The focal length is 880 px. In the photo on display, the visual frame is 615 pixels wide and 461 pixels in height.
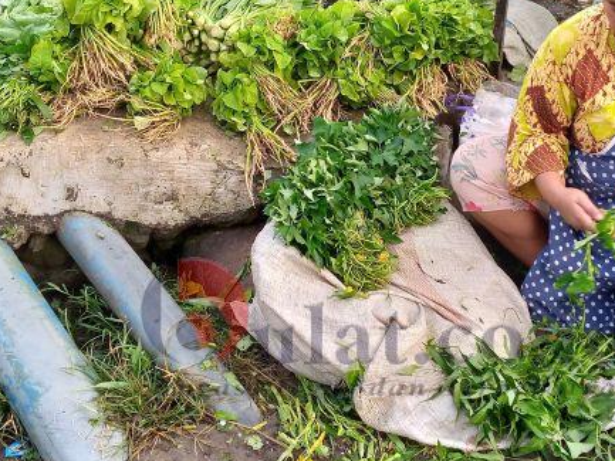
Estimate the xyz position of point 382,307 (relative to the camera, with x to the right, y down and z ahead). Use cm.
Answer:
(25, 26, 291)

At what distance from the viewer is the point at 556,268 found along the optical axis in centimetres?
302

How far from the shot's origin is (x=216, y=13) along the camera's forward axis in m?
3.61

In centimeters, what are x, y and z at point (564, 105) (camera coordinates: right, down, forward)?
(86, -42, 289)

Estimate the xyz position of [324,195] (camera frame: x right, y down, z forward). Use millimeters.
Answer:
(63, -127, 3148)

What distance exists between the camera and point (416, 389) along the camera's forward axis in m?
2.83

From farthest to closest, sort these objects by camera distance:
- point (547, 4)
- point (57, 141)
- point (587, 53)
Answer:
point (547, 4) → point (57, 141) → point (587, 53)

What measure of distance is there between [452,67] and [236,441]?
1951 millimetres

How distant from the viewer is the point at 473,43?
3902mm

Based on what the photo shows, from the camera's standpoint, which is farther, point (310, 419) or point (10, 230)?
point (10, 230)

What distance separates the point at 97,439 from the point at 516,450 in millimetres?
1297

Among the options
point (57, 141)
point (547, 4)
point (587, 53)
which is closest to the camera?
point (587, 53)

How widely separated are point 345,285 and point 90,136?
1.20 meters

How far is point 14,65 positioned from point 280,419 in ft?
5.81

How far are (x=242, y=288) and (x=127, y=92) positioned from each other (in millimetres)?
909

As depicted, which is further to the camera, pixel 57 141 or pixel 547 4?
pixel 547 4

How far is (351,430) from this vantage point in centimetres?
282

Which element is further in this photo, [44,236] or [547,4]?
[547,4]

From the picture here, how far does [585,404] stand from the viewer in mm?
2747

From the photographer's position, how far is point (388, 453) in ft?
9.03

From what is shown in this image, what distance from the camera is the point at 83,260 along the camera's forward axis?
11.0 ft

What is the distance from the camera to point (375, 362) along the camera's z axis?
111 inches

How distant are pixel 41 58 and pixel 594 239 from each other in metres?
2.14
